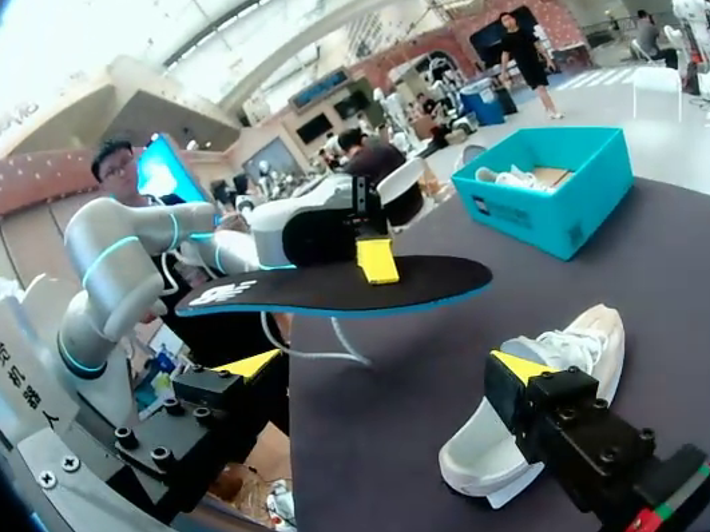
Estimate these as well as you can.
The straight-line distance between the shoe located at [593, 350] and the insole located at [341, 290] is 273 millimetres.
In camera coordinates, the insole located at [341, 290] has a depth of 188 millimetres.
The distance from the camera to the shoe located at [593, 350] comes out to 212 millimetres.
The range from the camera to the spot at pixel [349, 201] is 329 millimetres.
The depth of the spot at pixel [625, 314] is 254 millimetres.
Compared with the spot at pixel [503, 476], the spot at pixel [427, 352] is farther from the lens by 303 millimetres.
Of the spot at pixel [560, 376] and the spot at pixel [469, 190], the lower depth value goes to the spot at pixel [560, 376].
